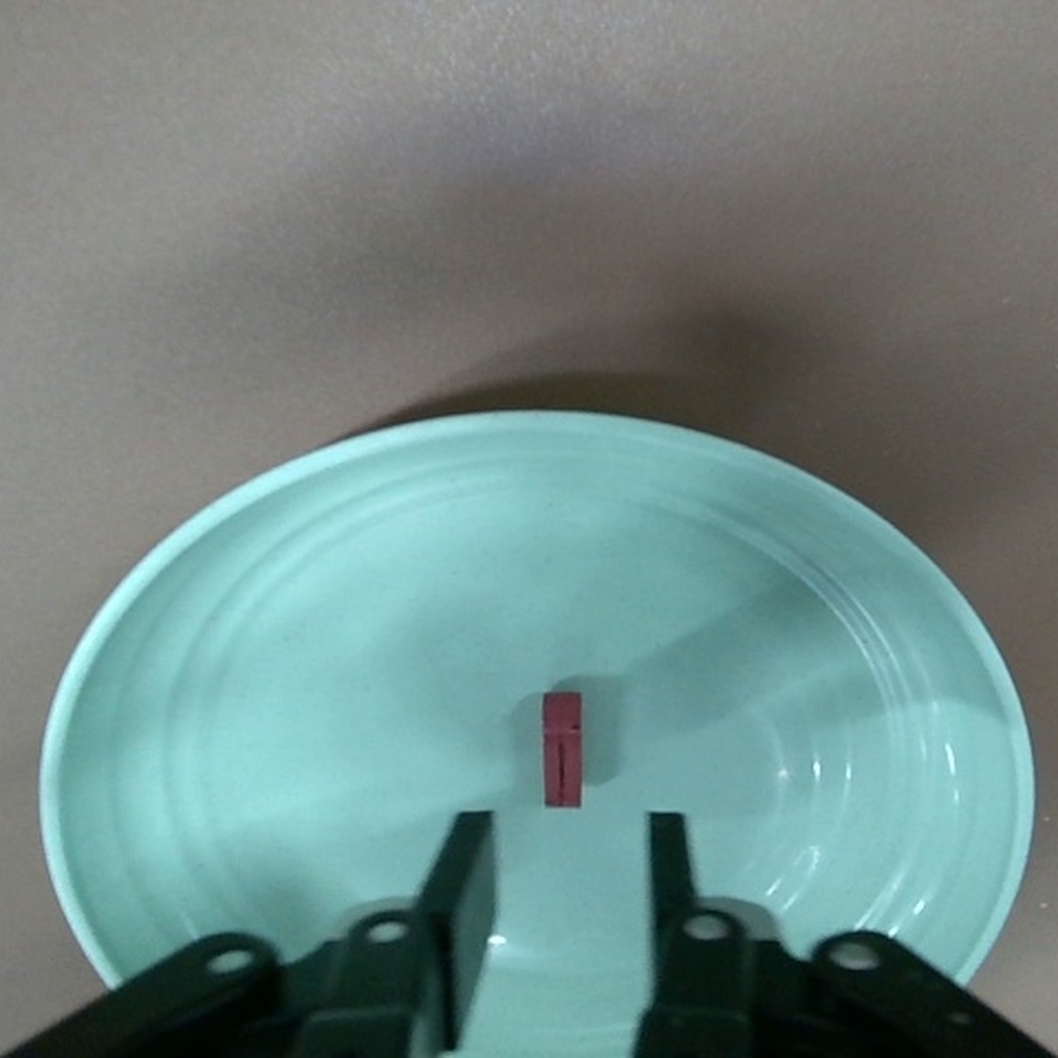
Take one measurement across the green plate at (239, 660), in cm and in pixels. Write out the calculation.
Actual size: about 18.3 cm
Opposite edges: (45, 735), (1028, 735)
Size in pixels = 1028 - 45 = 983 px
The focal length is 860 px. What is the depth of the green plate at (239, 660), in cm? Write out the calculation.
Depth = focal length * actual size / size in pixels = 860 * 18.3 / 983 = 16.0 cm
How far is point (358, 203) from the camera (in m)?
0.145
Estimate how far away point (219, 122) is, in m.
0.139
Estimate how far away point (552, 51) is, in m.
0.138
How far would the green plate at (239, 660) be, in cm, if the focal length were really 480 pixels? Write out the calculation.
Depth = focal length * actual size / size in pixels = 480 * 18.3 / 983 = 8.9 cm
